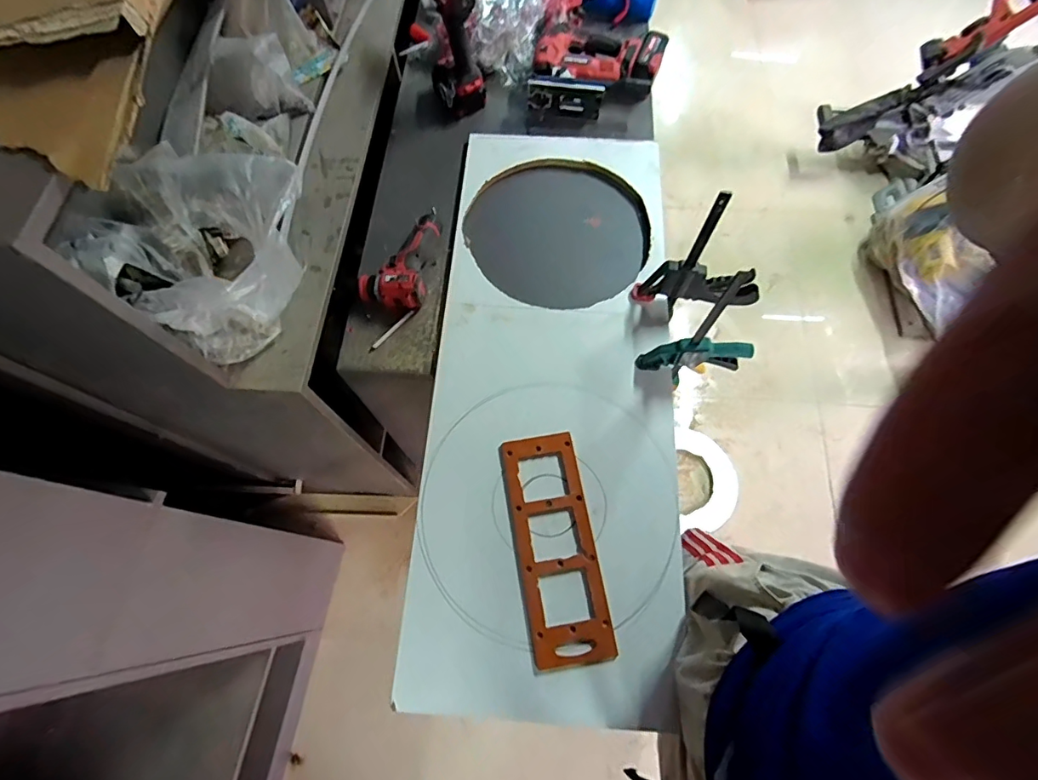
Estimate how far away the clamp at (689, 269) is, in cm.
78.3
